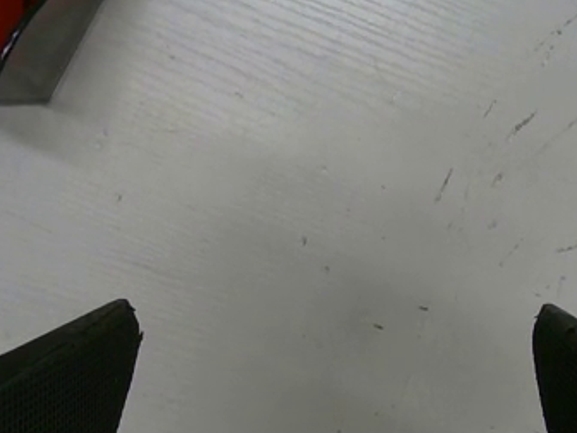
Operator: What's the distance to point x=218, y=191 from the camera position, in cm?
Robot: The camera is 30 centimetres from point x=218, y=191.
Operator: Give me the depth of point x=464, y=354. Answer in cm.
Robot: 30 centimetres.
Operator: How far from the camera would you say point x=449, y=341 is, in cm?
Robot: That's 30 centimetres.
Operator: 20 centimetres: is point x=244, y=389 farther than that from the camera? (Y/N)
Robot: Y
